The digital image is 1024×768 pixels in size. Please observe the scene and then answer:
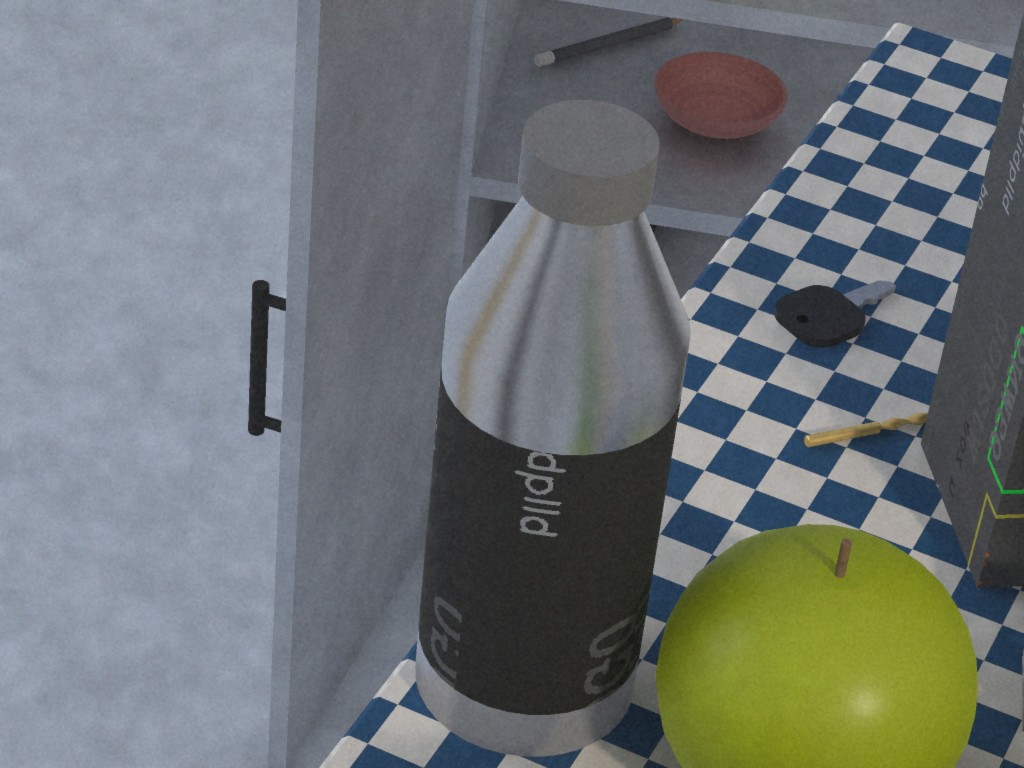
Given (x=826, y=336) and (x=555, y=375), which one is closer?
(x=555, y=375)

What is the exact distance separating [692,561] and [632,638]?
0.073m

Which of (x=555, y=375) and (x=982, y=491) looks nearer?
(x=555, y=375)

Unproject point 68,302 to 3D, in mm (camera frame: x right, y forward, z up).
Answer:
(-388, 2326, 71)

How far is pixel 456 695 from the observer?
0.659 m

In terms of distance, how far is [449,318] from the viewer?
0.607 meters

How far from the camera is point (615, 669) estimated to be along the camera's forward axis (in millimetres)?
656

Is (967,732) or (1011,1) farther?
(1011,1)

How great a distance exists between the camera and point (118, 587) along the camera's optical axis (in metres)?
2.055

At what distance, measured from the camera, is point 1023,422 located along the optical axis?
27.07 inches

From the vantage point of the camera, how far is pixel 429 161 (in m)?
1.817

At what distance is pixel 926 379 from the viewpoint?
79.6 centimetres

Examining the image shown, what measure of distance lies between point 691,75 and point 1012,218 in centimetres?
132.5

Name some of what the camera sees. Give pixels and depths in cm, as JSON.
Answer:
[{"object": "key", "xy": [828, 312], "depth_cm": 81.2}]

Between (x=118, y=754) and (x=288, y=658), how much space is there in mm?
170

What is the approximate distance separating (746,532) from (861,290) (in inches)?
4.74

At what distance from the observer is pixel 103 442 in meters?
2.186

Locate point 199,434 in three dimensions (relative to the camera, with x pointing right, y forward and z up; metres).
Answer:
(-0.259, 2.204, -0.042)
